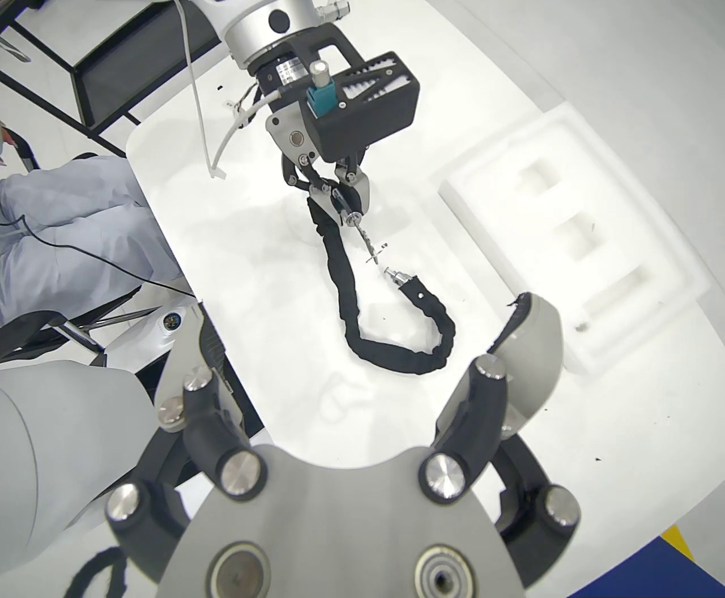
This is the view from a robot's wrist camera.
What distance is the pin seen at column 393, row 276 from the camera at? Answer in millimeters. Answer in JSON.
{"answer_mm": 383}

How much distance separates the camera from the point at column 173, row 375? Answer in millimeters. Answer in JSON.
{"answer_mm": 91}

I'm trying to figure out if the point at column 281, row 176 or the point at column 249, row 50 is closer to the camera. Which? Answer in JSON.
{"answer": "point at column 249, row 50"}

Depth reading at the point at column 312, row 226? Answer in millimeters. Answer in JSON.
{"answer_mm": 414}

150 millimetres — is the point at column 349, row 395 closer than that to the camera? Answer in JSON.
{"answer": false}

